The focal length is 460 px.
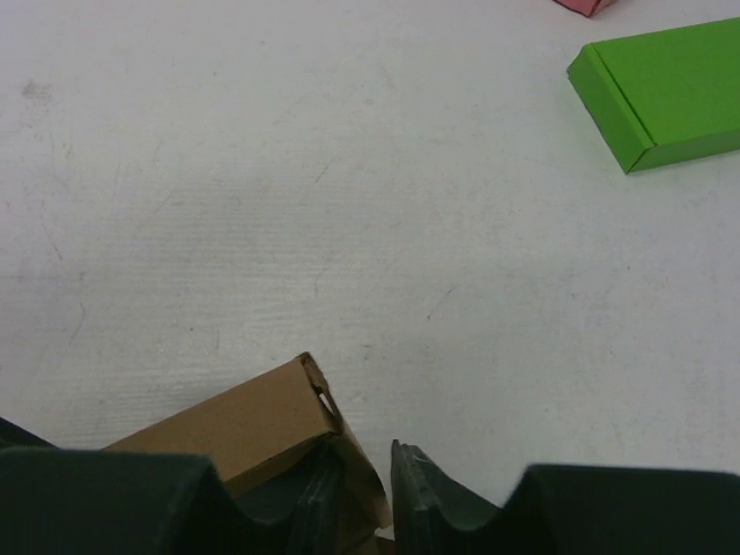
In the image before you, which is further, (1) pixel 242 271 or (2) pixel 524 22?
(2) pixel 524 22

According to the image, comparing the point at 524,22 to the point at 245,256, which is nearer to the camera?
the point at 245,256

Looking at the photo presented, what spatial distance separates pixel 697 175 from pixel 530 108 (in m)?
0.102

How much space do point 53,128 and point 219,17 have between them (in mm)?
126

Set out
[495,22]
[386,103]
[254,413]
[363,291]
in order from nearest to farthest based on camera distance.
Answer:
[254,413], [363,291], [386,103], [495,22]

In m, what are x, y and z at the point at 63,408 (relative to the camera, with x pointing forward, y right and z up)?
(0.197, -0.133, -0.058)

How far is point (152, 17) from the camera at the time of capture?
29.8cm

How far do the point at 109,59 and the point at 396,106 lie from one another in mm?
182

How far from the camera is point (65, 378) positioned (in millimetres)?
202

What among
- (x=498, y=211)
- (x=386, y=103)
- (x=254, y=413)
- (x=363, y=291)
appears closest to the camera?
(x=254, y=413)

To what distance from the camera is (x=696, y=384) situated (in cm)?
20.9

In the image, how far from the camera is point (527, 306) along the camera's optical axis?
0.222 meters

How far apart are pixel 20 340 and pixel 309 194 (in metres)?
0.154

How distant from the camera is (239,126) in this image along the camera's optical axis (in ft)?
0.862

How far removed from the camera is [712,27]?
0.275 metres

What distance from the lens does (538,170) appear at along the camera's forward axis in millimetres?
256

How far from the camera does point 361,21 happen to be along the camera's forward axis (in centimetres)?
30.1

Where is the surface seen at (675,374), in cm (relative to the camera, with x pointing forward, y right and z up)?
(21.0, 14.4, -4.6)

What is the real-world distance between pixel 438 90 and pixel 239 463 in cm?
24.7

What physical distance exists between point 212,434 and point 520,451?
5.57 inches

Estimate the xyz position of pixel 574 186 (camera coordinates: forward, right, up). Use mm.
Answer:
(252, 115, 50)

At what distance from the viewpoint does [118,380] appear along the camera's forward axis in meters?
0.203

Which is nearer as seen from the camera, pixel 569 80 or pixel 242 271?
pixel 242 271
